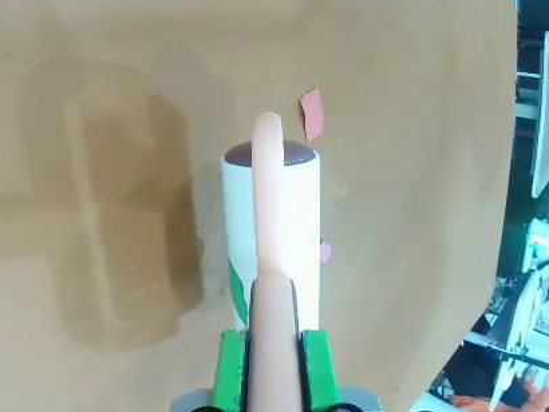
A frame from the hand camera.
range to the surface at 206,183: 25cm
Euclidean the surface at 493,56–the surface at 248,396: 68cm
the surface at 493,56 distance from lens: 65cm
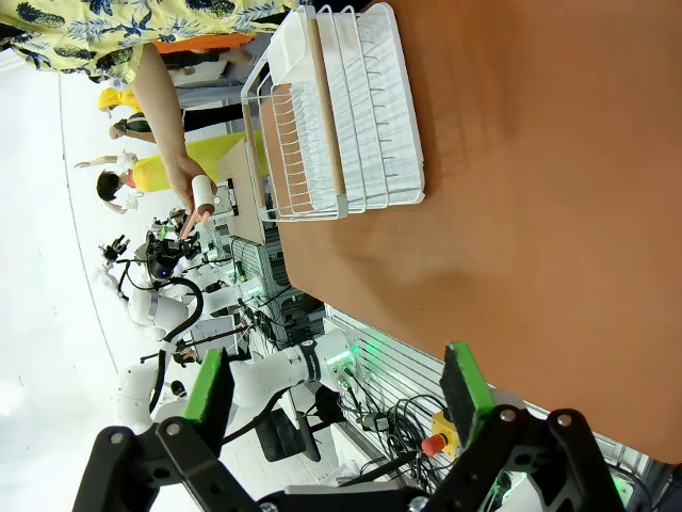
range to the surface at 448,91: 45cm
Euclidean the surface at 79,274–the surface at 373,414: 306cm
the surface at 77,356 distance from lens: 288cm
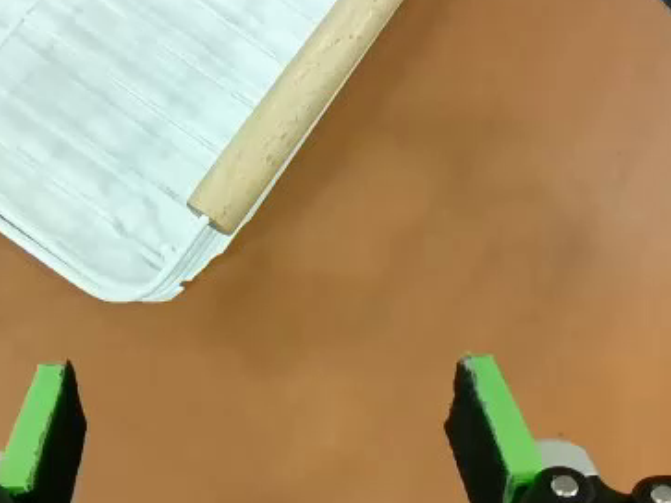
range to the surface at 17,261: 27cm
Euclidean the surface at 403,74–the surface at 146,159: 13cm
the surface at 662,330 distance from lens: 36cm
